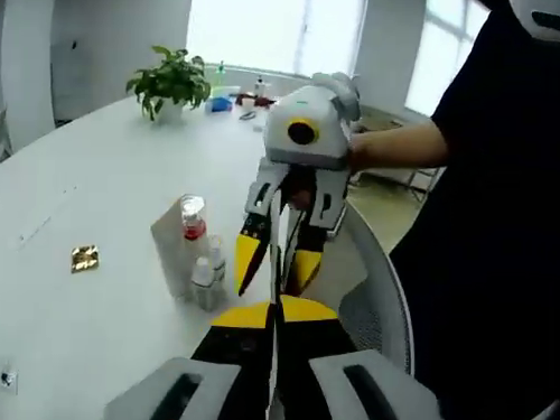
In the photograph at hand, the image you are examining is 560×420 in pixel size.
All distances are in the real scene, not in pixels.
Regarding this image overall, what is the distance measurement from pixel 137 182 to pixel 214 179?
225 millimetres

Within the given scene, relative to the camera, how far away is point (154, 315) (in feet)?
1.026

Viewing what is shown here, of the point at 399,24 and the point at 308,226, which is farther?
the point at 399,24

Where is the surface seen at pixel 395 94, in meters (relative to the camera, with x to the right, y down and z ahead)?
(1.282, -1.205, 2.125)

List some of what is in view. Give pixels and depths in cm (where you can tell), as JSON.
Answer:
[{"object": "mesh office chair", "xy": [1, 137]}, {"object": "white pouch", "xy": [167, 246], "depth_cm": 25.5}, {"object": "potted plant", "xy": [170, 84], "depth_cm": 80.1}, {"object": "white table", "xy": [66, 202], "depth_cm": 43.3}, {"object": "red band", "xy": [194, 233]}]

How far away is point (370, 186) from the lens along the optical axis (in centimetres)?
261.9

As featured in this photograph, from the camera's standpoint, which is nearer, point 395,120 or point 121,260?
point 121,260

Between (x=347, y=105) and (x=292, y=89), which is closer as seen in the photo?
(x=347, y=105)

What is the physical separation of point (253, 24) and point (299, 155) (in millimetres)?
2410

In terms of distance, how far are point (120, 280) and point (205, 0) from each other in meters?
2.633

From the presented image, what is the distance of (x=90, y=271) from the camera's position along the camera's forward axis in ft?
1.077

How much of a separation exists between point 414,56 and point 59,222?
2953 mm

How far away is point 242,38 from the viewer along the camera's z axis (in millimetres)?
1908

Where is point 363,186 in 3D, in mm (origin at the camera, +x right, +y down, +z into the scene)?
(953, -254, 2580)

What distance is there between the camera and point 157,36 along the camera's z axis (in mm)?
1787

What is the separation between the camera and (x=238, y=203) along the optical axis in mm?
591

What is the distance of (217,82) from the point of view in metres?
1.510

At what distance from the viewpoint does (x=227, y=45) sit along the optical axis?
6.403 ft
